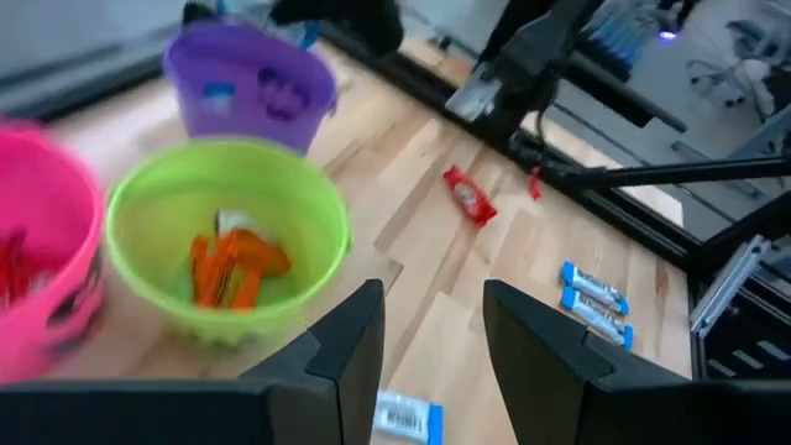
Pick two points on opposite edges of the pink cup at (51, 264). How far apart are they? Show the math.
Actual size ≈ 14.9 cm
Endpoints: (51, 142), (51, 367)
Apparent size = 367 − 142 = 225 px
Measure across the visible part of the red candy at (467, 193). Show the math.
Actual size ≈ 8.5 cm
Endpoints: (449, 168), (487, 220)
Apparent size = √((487 − 449)² + (220 − 168)²) = 64 px
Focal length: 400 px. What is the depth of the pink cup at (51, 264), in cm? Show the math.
Depth = focal length × actual size ÷ apparent size = 400 × 14.9 ÷ 225 = 26.5 cm
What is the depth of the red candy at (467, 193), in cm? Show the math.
Depth = focal length × actual size ÷ apparent size = 400 × 8.5 ÷ 64 = 53.1 cm
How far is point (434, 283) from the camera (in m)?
0.430
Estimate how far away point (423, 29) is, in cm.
275.1
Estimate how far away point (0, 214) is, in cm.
27.7
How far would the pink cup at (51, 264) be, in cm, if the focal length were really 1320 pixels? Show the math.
Depth = focal length × actual size ÷ apparent size = 1320 × 14.9 ÷ 225 = 87.4 cm
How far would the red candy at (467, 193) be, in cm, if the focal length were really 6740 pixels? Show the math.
Depth = focal length × actual size ÷ apparent size = 6740 × 8.5 ÷ 64 = 895.2 cm
